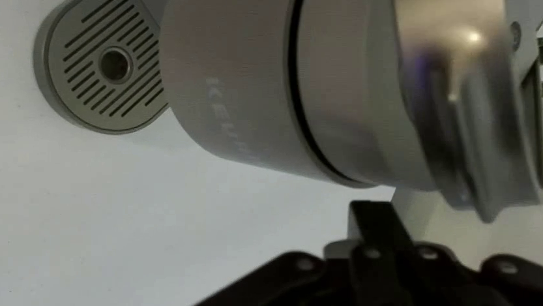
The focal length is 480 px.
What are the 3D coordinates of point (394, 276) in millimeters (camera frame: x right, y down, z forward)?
(30, 30, 113)

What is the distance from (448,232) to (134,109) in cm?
87.7

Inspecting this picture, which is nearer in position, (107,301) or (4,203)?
(4,203)

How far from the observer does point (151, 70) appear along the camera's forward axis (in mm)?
417

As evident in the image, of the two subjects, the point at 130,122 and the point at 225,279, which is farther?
the point at 225,279

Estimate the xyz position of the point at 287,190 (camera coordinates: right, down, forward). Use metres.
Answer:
(0.019, 0.046, 0.583)

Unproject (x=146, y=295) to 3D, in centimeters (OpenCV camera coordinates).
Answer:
(-12.3, 14.1, 47.0)

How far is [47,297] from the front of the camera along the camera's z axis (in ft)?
1.330

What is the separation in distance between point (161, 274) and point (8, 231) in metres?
0.150

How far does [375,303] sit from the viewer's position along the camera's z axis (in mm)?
95

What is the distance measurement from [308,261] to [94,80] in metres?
0.319

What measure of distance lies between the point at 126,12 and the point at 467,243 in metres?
0.910

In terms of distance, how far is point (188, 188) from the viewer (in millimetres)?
486

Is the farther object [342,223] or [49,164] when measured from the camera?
[342,223]

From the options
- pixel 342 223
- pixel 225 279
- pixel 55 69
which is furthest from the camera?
pixel 342 223

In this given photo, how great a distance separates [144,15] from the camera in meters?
0.405

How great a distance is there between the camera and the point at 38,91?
14.94 inches

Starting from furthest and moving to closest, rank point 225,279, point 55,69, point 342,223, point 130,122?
point 342,223
point 225,279
point 130,122
point 55,69

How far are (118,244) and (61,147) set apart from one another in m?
0.105

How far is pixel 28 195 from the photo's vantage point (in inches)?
15.15

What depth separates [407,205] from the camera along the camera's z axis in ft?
3.824

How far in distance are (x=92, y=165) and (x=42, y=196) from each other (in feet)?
0.153

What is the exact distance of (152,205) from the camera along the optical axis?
46.1 cm
